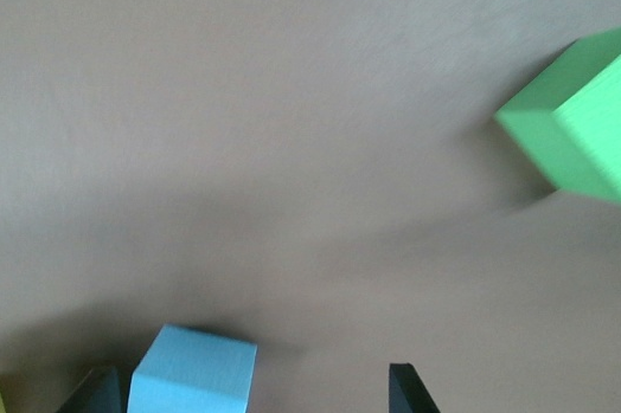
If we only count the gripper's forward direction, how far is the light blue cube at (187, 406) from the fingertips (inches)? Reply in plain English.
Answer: 2.0 inches along the approach axis.
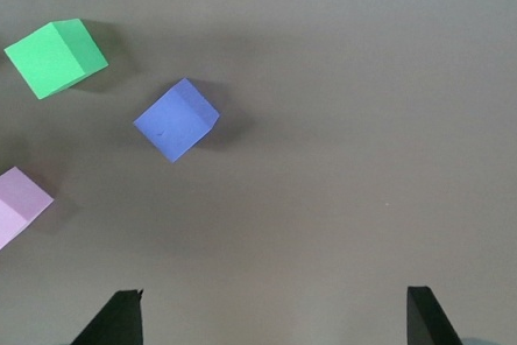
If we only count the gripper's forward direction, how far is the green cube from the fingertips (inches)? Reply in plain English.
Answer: 12.2 inches along the approach axis.
